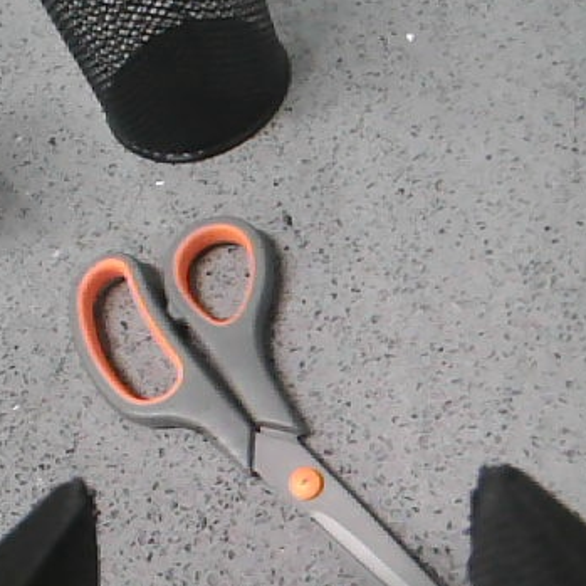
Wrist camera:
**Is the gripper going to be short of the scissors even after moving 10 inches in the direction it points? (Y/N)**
N.

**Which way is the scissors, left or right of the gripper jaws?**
Left.

